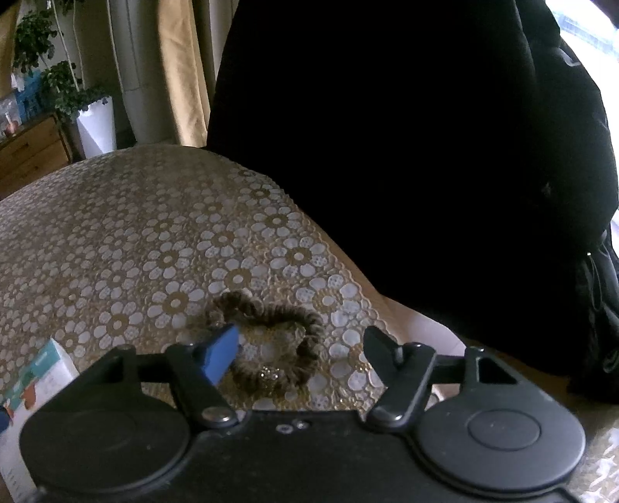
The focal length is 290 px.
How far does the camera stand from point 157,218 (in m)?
0.235

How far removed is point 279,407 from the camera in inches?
5.28

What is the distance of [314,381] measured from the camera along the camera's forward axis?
144 millimetres

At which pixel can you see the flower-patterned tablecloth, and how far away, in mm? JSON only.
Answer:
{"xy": [116, 232], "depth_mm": 224}

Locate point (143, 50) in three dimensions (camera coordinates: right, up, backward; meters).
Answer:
(-0.785, 1.045, -0.953)

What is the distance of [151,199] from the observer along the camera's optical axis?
25.7 centimetres

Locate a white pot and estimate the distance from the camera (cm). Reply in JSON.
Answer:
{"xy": [97, 124], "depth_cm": 111.0}

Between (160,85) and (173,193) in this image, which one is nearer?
(173,193)

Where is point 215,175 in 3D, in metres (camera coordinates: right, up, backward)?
(-0.092, 0.092, -0.281)

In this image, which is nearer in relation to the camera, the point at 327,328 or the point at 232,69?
the point at 327,328

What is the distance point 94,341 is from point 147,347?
0.151 ft

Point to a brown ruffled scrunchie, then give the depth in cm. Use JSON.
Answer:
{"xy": [271, 308], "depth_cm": 17.4}

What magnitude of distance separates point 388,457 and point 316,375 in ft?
0.344

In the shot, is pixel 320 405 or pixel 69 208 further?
pixel 69 208

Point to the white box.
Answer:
[39,372]

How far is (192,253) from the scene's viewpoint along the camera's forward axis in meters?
0.206

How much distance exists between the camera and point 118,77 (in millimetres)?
1081

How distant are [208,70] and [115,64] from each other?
1.986 feet

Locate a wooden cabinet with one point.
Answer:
[31, 151]

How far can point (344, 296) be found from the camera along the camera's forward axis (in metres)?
0.180

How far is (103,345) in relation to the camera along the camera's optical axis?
152mm

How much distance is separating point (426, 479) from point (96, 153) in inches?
70.35
